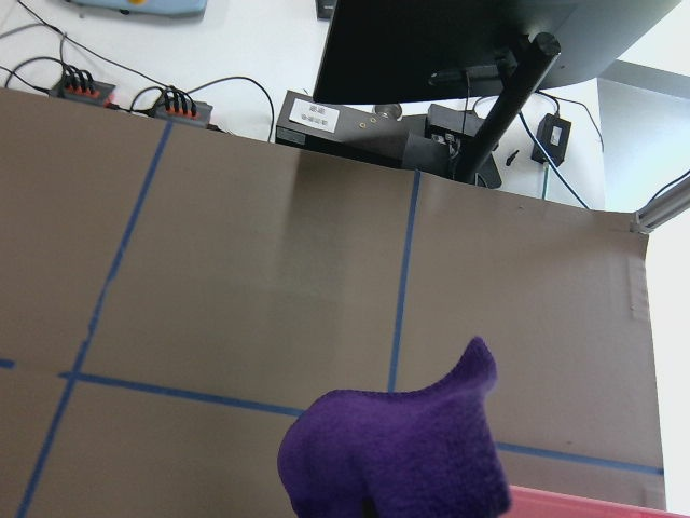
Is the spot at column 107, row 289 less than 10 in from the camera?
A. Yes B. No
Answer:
B
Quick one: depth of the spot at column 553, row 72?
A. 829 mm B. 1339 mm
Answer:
A
